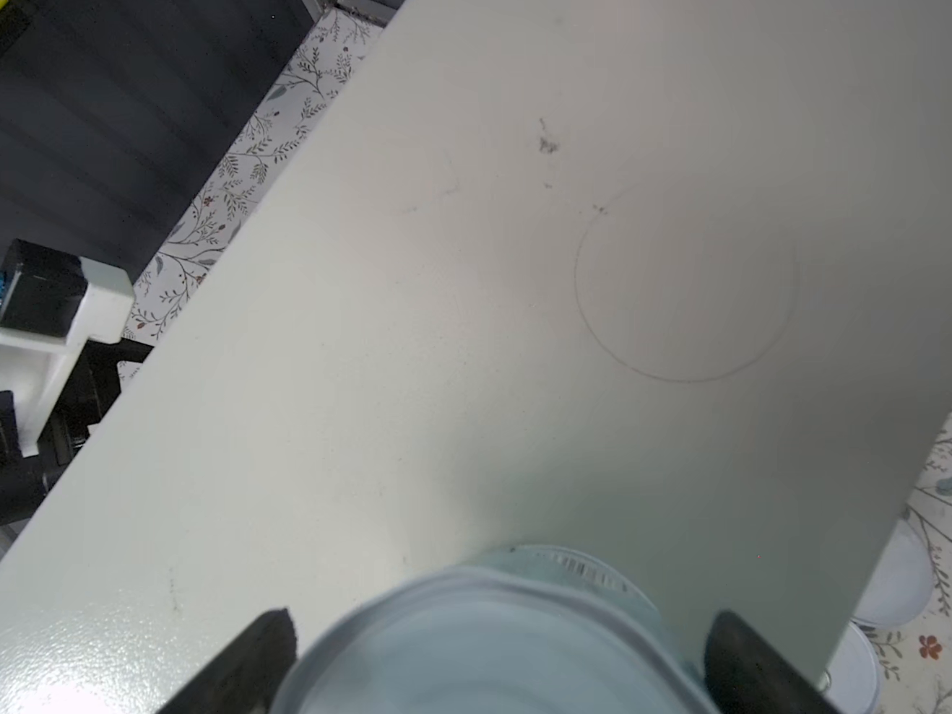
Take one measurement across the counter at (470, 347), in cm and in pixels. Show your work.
True span ≈ 20.7 cm
Endpoints: (264, 201), (849, 617)
Span in the image = √((849 - 264)² + (617 - 201)²) = 718 px
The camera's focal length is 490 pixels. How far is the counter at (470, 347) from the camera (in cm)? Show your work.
Depth = focal length · true span / span in the image = 490 · 20.7 / 718 = 14.1 cm
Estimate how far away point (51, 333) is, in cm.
23.2
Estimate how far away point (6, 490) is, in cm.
24.4
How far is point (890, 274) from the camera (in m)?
0.129
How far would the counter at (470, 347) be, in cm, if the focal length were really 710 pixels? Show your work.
Depth = focal length · true span / span in the image = 710 · 20.7 / 718 = 20.5 cm
